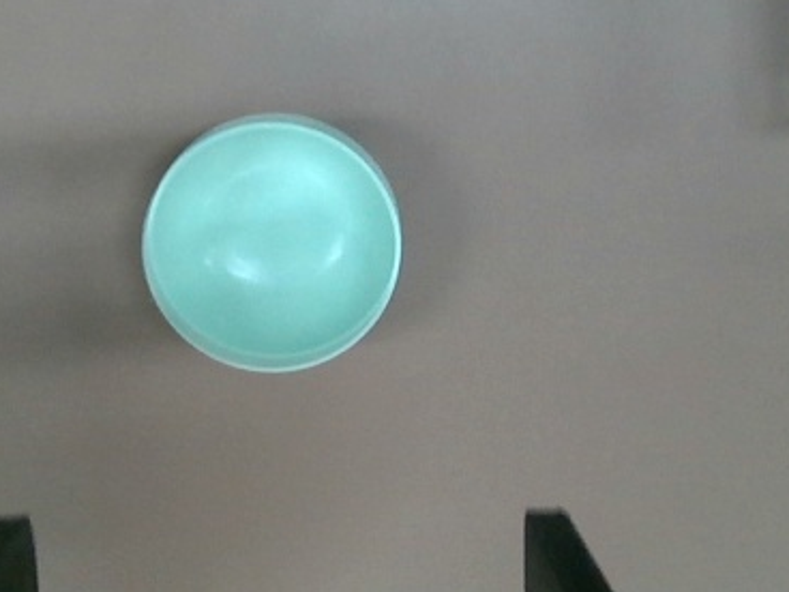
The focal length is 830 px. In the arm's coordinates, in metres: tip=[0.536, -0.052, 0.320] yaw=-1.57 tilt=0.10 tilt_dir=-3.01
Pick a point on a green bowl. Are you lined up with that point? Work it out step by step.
Green bowl: pixel (271, 224)
Where the gripper would land: (303, 217)
Offset right in the image ≈ -0.017 m
Offset up in the image ≈ -0.004 m
Image right, in the arm's axes = (cos(yaw), sin(yaw)) = (cos(-1.57), sin(-1.57)) = (0.001, -1.000)
Image up, in the arm's axes = (-sin(yaw), cos(yaw)) = (1.000, 0.001)
Move = offset right × image right + offset up × image up = -0.017 × (0.001, -1.000) + (-0.004) × (1.000, 0.001) = (-0.004, 0.017) m
Goal = tip + move = (0.536, -0.052) + (-0.004, 0.017) = (0.532, -0.035) m
Distance to move = √((-0.004)² + 0.017²) = 0.017 m
Lined up (within 0.02 m)? 0.017 < 0.02, so yes
